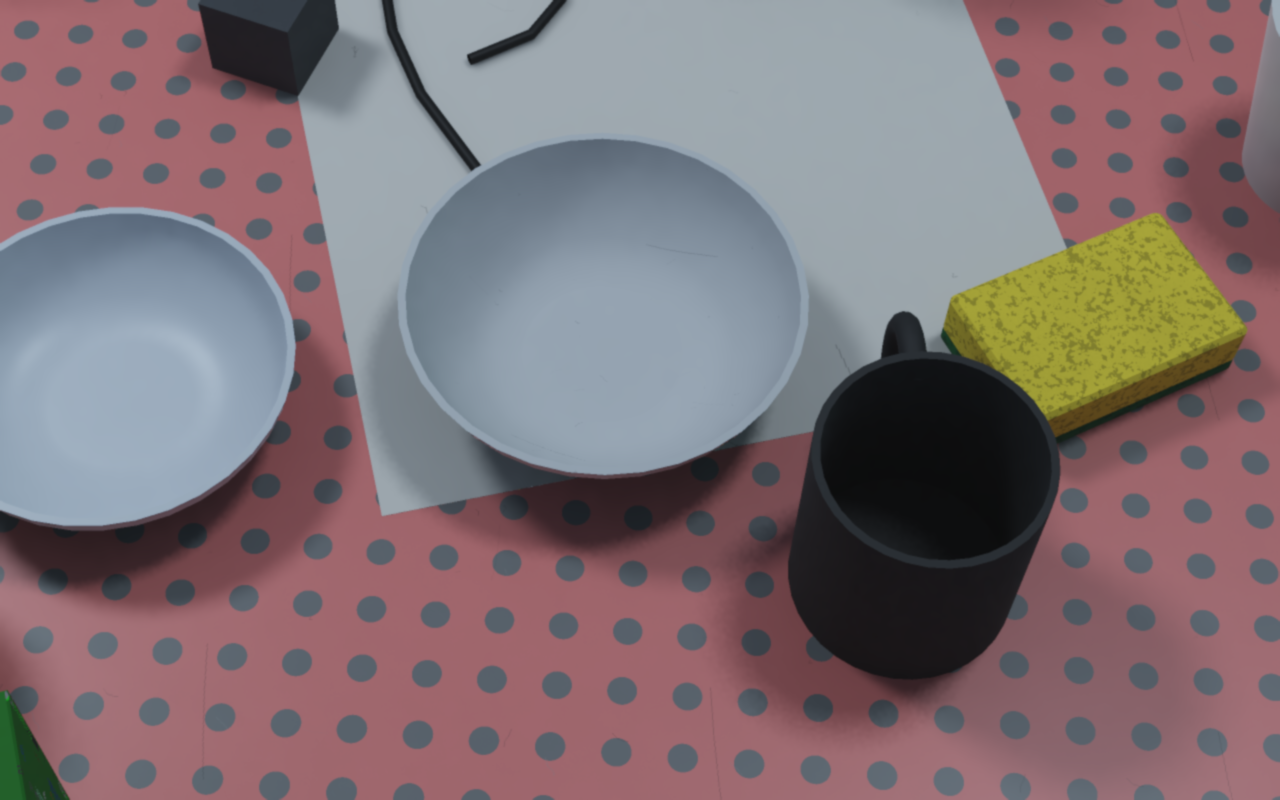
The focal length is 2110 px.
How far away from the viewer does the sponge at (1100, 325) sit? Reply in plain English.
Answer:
The depth is 81.9 cm.
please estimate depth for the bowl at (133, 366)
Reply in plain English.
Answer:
Somewhere near 82.6 cm.
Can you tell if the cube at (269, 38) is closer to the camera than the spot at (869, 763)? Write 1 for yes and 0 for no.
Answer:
0
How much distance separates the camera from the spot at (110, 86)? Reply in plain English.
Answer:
Approximately 90.3 cm.
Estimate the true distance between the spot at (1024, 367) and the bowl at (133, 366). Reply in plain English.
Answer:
I get 34.6 cm.
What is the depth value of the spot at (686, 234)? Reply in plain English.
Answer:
It's 84.9 cm away.
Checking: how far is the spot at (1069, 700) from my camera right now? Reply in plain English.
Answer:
It's roughly 76.8 cm from the lens.
